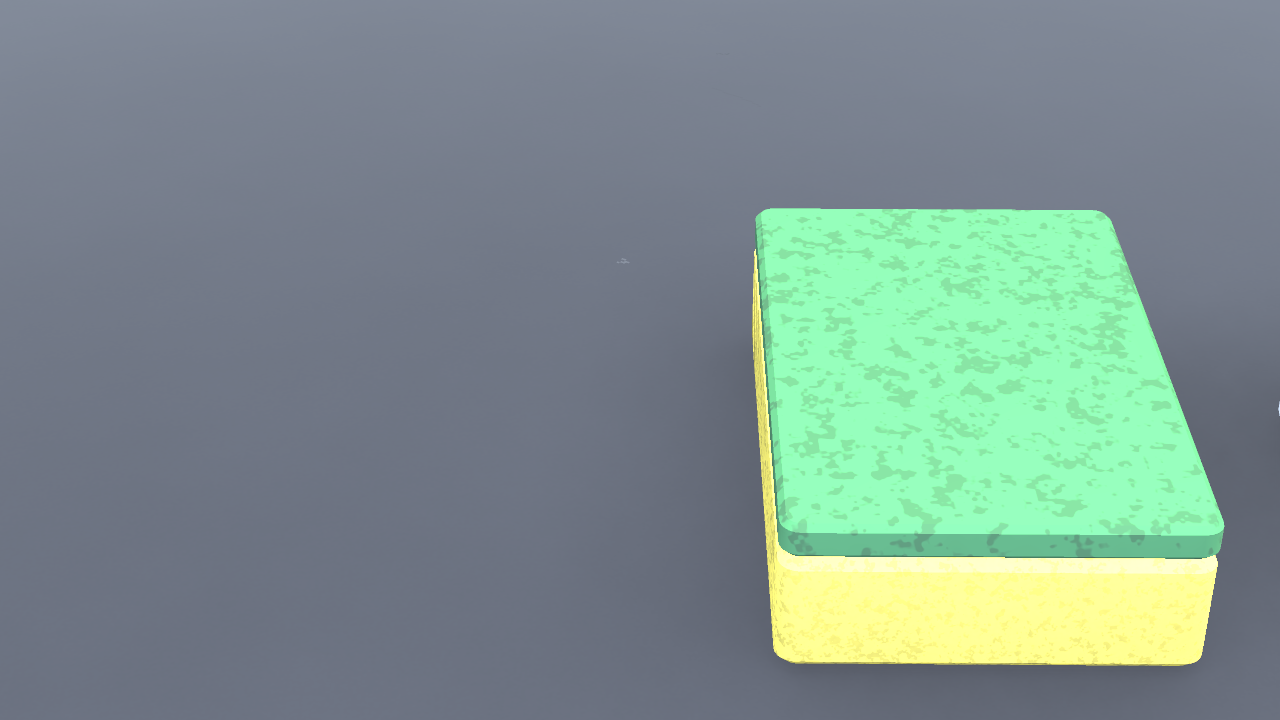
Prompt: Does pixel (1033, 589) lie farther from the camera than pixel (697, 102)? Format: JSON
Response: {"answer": false}

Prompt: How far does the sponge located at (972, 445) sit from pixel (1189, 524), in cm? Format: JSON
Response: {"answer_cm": 4}

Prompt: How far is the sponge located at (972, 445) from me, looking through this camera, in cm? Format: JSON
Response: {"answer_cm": 33}

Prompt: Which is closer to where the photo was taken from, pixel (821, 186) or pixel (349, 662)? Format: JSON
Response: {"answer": "pixel (349, 662)"}

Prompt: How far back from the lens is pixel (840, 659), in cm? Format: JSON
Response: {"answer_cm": 33}

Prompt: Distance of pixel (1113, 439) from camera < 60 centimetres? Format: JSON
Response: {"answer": true}

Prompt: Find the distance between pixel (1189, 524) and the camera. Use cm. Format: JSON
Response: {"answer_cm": 31}

